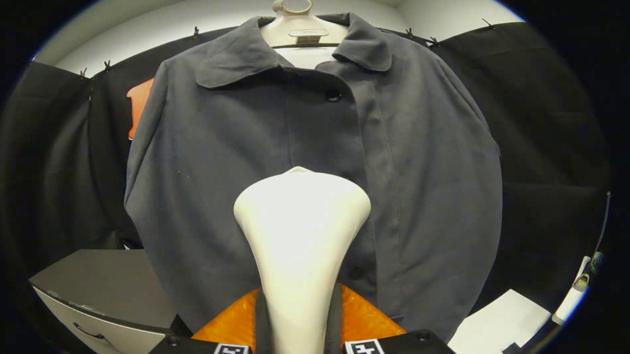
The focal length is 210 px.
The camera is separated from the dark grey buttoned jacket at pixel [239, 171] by 182 millimeters.
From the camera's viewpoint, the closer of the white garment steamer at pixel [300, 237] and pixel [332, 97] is the white garment steamer at pixel [300, 237].
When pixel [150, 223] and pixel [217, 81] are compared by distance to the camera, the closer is pixel [150, 223].
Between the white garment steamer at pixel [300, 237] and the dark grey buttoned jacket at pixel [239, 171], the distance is 95 millimeters.
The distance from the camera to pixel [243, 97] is 190 millimeters.
